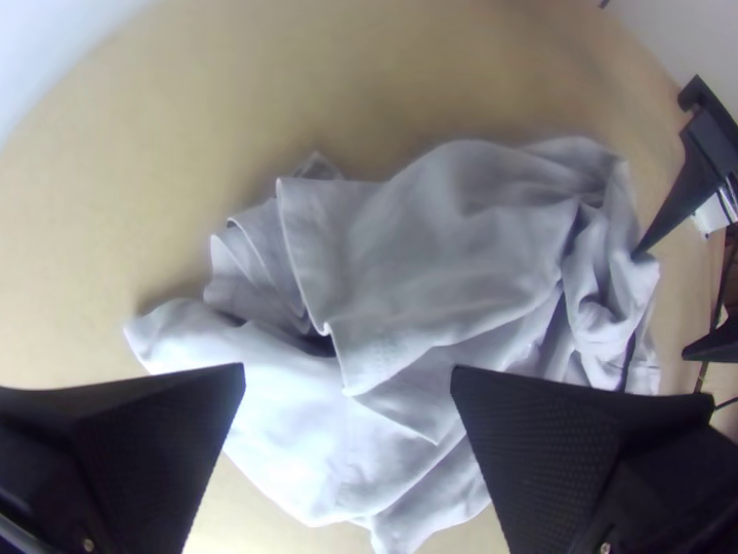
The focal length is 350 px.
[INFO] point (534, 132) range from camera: 27cm
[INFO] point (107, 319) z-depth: 20cm
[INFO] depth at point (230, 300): 19cm
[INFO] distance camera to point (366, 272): 17cm
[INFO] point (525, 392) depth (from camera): 7cm
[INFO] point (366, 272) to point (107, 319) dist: 19cm
